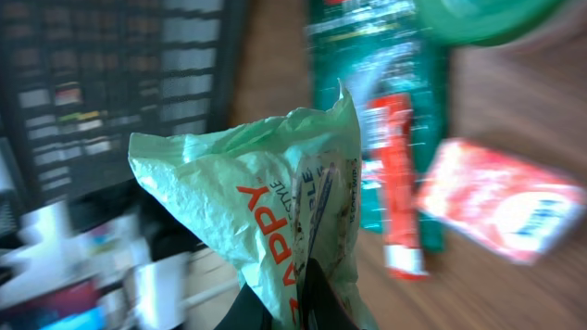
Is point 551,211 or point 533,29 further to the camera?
point 551,211

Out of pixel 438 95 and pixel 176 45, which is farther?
pixel 176 45

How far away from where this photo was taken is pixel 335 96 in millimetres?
279

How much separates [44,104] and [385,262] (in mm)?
365

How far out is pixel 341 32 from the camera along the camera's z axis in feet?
0.85

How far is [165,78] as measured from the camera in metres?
0.36

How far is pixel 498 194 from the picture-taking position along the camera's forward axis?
19.0cm

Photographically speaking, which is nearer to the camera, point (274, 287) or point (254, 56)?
point (274, 287)

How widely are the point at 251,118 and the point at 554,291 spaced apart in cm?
34.8

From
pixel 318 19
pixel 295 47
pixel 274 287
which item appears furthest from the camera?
pixel 295 47

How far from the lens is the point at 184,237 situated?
1.208 ft

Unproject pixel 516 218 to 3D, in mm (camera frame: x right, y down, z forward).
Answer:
(139, 33, 187)

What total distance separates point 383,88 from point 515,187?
0.372 ft

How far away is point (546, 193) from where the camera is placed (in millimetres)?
178

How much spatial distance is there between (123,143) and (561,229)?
43.0cm

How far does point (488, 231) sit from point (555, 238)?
37 millimetres

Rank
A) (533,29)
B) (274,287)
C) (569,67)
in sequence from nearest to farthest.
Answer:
(274,287) < (533,29) < (569,67)

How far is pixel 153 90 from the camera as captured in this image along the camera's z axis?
361 mm

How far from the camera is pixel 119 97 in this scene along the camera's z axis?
0.34m

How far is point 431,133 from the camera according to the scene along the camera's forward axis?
22.1cm

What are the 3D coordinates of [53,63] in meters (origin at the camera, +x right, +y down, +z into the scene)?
(-0.223, -0.094, 0.272)

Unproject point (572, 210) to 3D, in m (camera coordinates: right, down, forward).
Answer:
(0.160, 0.026, 0.173)

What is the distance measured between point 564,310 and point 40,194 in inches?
19.27
